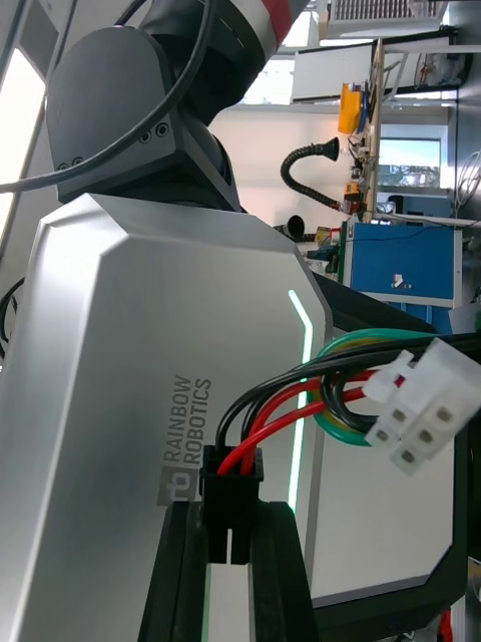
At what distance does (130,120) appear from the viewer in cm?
24.4

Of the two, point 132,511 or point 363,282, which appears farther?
point 363,282

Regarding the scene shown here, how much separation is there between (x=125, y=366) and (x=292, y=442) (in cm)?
8.7

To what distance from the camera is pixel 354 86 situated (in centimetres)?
310.3

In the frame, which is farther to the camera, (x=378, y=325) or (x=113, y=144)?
(x=378, y=325)

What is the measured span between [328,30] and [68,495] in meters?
4.162

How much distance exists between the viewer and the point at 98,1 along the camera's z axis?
9.538ft

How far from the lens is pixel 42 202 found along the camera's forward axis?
105.06 inches

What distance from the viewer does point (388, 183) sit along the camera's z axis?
11.090 feet

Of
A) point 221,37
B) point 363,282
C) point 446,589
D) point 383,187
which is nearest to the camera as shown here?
point 446,589

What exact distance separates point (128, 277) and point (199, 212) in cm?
7.3

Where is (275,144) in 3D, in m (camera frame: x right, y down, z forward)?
(0.364, -1.614, 3.573)

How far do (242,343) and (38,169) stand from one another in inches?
116.46

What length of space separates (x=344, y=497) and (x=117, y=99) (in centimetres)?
26.9

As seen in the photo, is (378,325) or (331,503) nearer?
(331,503)

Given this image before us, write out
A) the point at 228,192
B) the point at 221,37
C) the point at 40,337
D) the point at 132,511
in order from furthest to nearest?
the point at 228,192, the point at 221,37, the point at 40,337, the point at 132,511

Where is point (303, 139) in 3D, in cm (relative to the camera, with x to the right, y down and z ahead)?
(61.2, -163.8, 352.4)

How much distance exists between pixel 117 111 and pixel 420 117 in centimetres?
385.1

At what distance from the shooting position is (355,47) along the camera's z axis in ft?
11.098

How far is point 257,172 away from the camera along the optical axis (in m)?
3.552

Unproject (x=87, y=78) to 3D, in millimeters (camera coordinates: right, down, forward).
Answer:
(-97, -160, 257)

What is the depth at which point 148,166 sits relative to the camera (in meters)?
0.243

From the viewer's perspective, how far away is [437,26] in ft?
9.656
